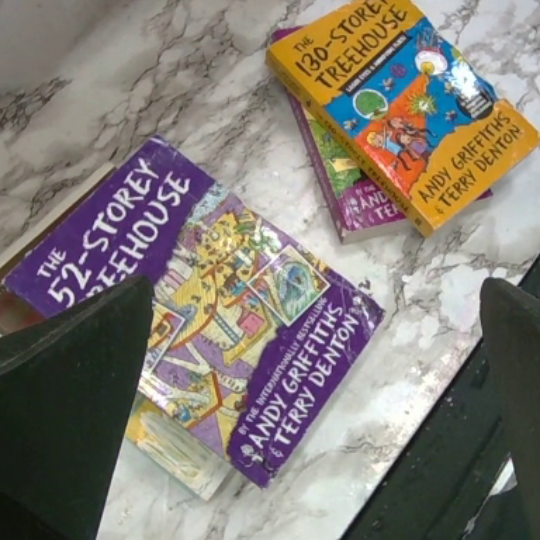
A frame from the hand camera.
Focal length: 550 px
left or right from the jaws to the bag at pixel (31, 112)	can't see any bag
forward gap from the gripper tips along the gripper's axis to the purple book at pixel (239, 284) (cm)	11.2
